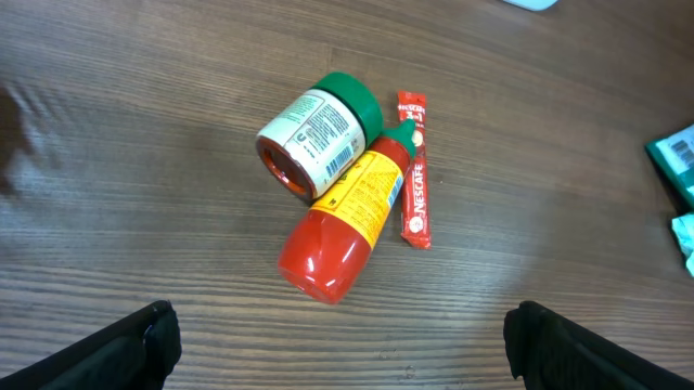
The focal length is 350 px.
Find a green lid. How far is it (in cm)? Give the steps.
Position in the image: (338, 82)
Opposite edges: (328, 75), (380, 130)
Apparent size = sqrt((380 - 328)**2 + (130 - 75)**2) = 76 px
Physical size ~ 5.9 cm
Depth = focal length * physical size / apparent size = 350 * 5.9 / 76 = 27.2 cm
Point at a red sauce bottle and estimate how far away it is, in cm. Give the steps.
Position in the image: (331, 242)
Opposite edges: (330, 188), (384, 223)
Apparent size = sqrt((384 - 330)**2 + (223 - 188)**2) = 64 px
Physical size ~ 4.9 cm
Depth = focal length * physical size / apparent size = 350 * 4.9 / 64 = 26.8 cm
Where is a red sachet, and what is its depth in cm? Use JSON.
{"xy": [410, 101], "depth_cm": 34.7}
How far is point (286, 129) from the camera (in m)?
0.244
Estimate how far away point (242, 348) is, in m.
0.268
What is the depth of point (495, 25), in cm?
41.9
